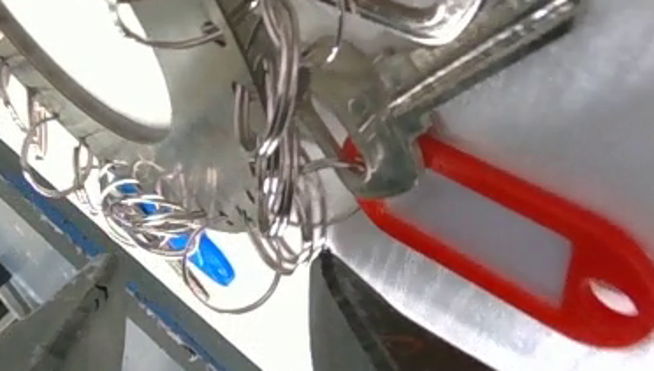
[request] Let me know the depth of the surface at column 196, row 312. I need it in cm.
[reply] about 28.5 cm
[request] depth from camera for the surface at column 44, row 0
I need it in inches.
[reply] about 6.3 in
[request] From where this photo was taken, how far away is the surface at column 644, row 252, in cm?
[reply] about 9.4 cm
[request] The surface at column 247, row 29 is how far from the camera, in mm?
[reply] about 109 mm
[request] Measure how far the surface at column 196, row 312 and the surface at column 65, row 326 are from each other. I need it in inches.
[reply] about 7.5 in
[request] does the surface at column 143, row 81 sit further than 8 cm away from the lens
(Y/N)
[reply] Y
